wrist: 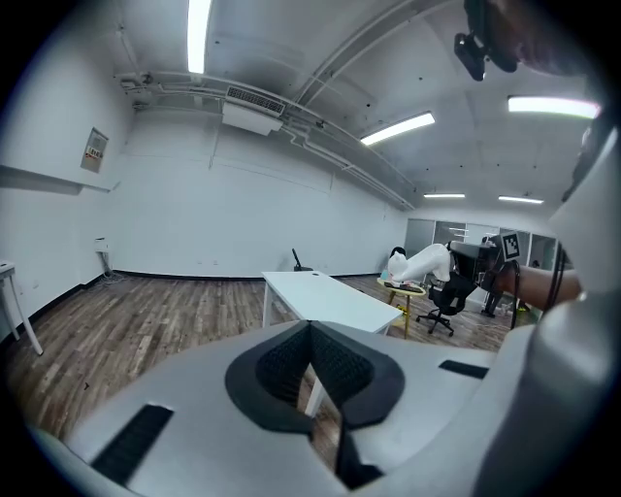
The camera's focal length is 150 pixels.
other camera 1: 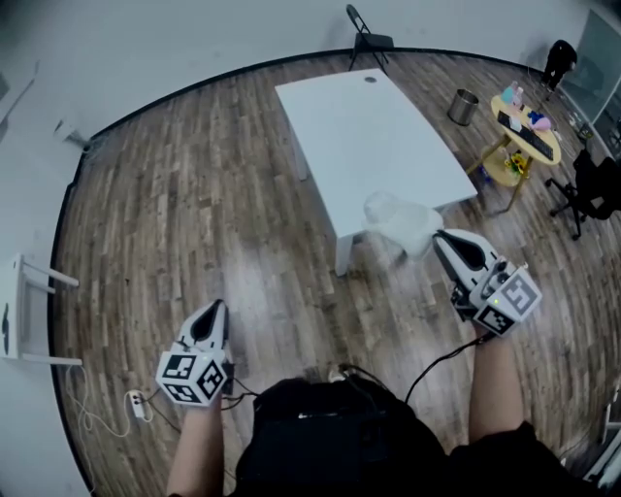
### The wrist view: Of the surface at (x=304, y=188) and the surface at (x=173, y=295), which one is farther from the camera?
The surface at (x=304, y=188).

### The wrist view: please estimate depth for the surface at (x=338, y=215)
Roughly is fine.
12 ft.

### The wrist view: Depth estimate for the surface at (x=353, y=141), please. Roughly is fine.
9 ft.

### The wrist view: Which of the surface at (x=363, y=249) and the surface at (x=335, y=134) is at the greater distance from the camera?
The surface at (x=363, y=249).

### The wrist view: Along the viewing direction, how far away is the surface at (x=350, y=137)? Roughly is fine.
9 ft.

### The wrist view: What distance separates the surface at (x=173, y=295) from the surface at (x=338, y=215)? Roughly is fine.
12 ft.

